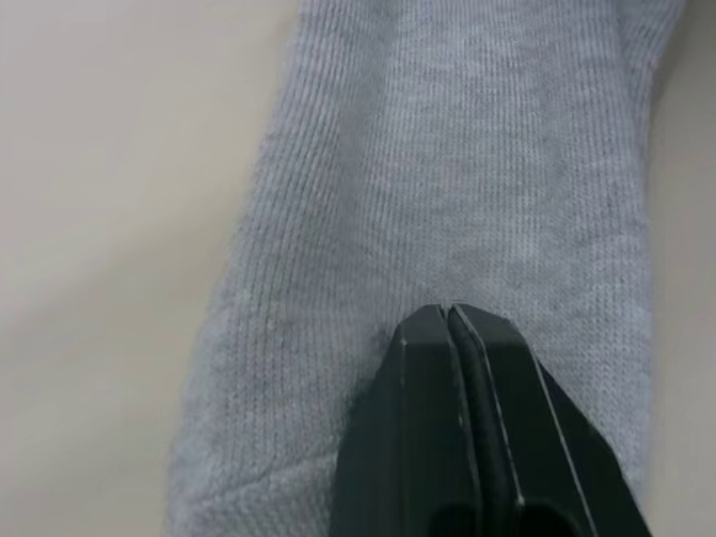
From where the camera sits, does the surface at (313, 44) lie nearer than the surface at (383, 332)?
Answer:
No.
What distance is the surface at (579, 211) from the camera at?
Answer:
~9.6 centimeters.
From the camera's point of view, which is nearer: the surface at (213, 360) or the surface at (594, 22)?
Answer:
The surface at (213, 360).
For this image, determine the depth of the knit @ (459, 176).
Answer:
~10.4 centimeters.
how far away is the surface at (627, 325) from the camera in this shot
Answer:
~8.5 centimeters.
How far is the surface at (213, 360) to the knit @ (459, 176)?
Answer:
~5.4 centimeters.
